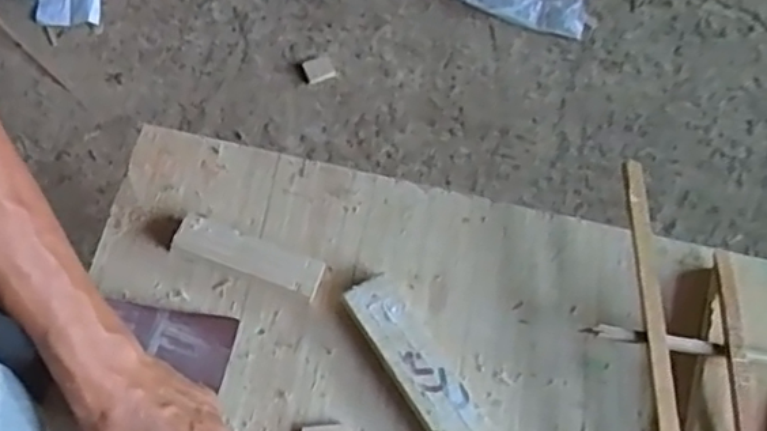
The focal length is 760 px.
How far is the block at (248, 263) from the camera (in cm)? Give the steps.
Endpoints: (176, 229), (321, 283)
Physical size ≈ 11.9 cm
Size in the image = √((321 − 176)² + (283 − 229)²) = 155 px
Distance from the camera = focal length × physical size ÷ size in the image = 760 × 11.9 ÷ 155 = 58.3 cm
